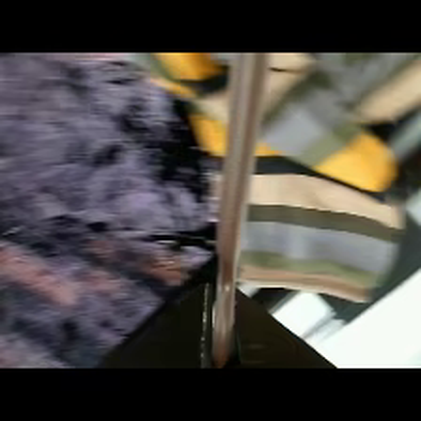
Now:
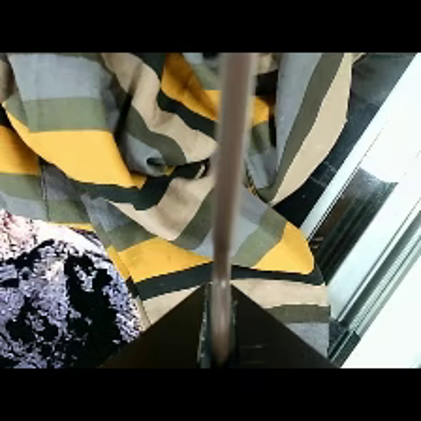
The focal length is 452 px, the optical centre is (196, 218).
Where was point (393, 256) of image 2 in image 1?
out of view
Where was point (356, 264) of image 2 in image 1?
out of view
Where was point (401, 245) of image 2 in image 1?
out of view
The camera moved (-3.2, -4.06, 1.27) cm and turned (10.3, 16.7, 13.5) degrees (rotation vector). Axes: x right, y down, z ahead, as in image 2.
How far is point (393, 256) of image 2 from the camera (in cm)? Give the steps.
In image 1: out of view, so can't triangulate
Depth by eye: about 32.1 cm
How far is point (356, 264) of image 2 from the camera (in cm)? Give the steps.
In image 1: out of view, so can't triangulate
Depth by eye: about 32.3 cm
